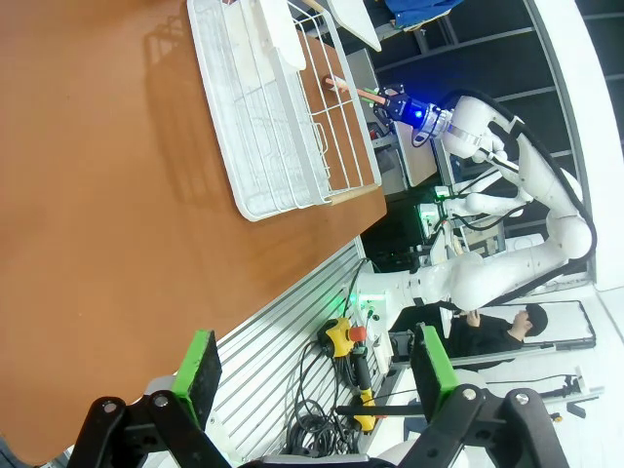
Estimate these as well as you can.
What is the depth value of the surface at (574, 335)?
a. 15 feet
b. 8 feet
c. 29 feet

b

Distance between the surface at (574, 335) and the surface at (432, 35) please
a. 10 feet
b. 17 feet
c. 3 feet
d. 6 feet

a

does the surface at (432, 35) exceed 3.9 feet in distance from the camera
a. Yes
b. No

a

Based on this photo, what's the distance between the surface at (555, 93) and the surface at (19, 370)?
a. 12 feet
b. 26 feet

a

Determine the distance from the surface at (23, 109) to the surface at (600, 113).
a. 12 feet
b. 25 feet

a

What distance is the surface at (555, 93) from the camera at?
a. 17 feet
b. 4 feet
c. 37 feet
d. 8 feet

d

